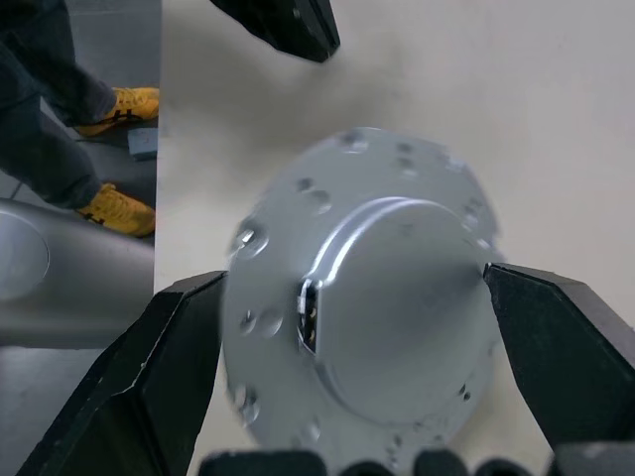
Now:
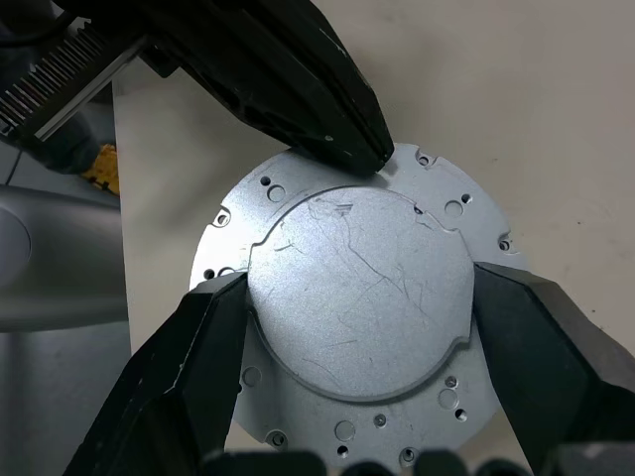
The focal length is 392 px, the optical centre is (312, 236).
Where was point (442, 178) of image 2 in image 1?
moved
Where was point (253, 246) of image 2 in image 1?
moved
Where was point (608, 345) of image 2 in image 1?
on the gripper
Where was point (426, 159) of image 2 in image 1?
moved
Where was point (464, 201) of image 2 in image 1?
moved
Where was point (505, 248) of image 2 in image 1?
moved
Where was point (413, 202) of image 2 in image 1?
moved
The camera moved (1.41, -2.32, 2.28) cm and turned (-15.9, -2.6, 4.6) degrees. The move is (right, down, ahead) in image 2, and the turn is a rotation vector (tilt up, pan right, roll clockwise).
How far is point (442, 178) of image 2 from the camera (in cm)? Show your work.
Match in image 1: it moved, so can't triangulate
Depth by eye: about 10.5 cm
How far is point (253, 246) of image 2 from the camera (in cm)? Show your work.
Match in image 1: it moved, so can't triangulate
Depth by eye: about 10.2 cm
